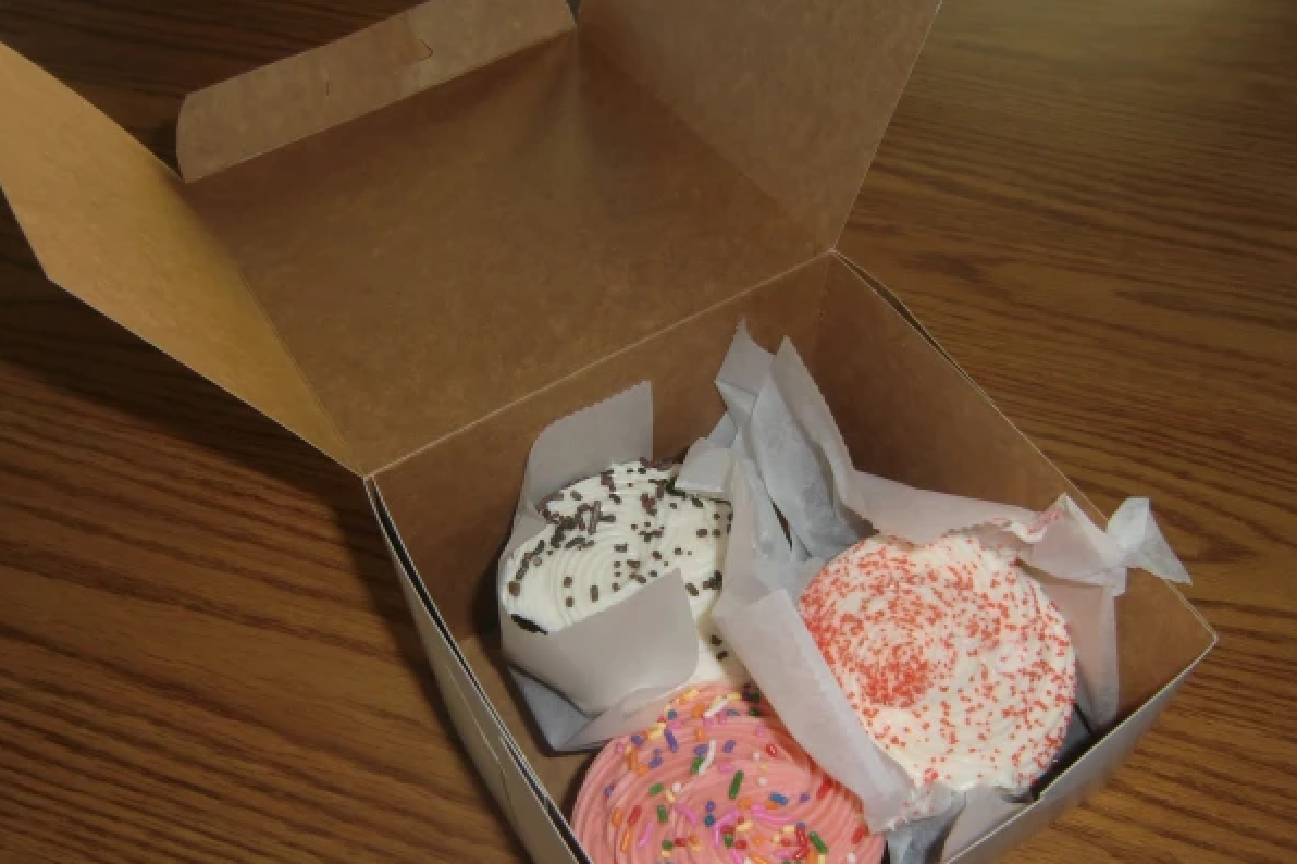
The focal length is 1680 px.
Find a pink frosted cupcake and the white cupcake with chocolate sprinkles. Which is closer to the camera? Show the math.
Pink frosted cupcake: at (723, 834), depth ≈ 41.5 cm
White cupcake with chocolate sprinkles: at (623, 556), depth ≈ 47.5 cm
Comparison: 41.5 < 47.5
Closer: pink frosted cupcake
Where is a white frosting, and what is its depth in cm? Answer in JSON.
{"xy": [947, 658], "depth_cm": 43.5}
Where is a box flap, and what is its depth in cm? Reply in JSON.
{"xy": [490, 242], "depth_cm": 46.6}
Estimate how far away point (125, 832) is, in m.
0.458
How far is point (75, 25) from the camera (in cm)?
63.0
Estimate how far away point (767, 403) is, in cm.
48.2
